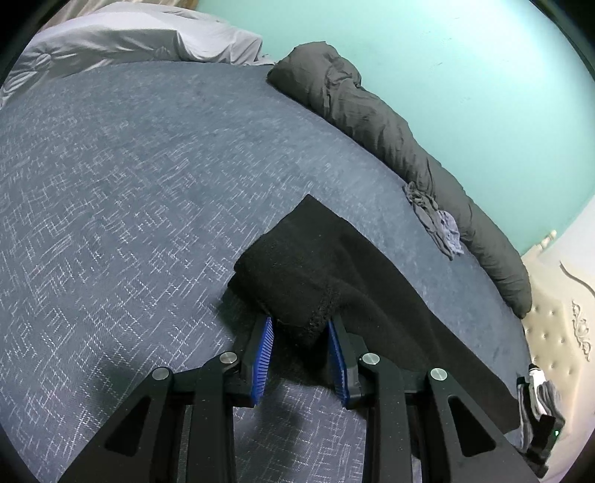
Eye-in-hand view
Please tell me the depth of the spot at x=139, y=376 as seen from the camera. ~96 mm.
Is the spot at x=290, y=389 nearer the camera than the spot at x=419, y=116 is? Yep.
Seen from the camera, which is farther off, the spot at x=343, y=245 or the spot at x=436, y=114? The spot at x=436, y=114.
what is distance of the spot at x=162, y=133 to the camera ~220 mm.
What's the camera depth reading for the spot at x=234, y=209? ~219 mm.
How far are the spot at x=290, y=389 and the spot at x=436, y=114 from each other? ~1220 mm.
